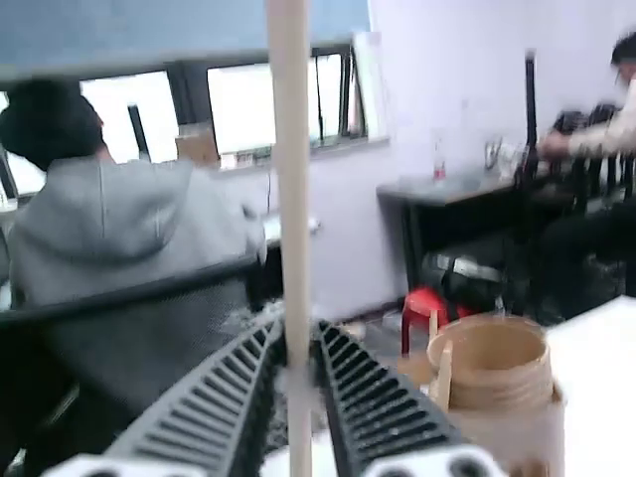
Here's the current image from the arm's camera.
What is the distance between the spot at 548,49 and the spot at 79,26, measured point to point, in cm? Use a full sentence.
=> As the crow flies, the spot at 548,49 to the spot at 79,26 is 249.8 centimetres.
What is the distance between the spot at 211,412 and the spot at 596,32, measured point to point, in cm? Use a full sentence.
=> As the crow flies, the spot at 211,412 to the spot at 596,32 is 340.0 centimetres.
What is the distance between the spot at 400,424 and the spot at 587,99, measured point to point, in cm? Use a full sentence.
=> As the crow flies, the spot at 400,424 to the spot at 587,99 is 330.2 centimetres.
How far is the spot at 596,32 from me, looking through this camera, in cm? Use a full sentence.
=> Relative to the camera, the spot at 596,32 sits at a depth of 271.7 centimetres.
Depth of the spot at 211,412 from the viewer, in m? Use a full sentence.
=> Relative to the camera, the spot at 211,412 sits at a depth of 0.087 metres.
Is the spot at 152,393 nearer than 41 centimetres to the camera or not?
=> no
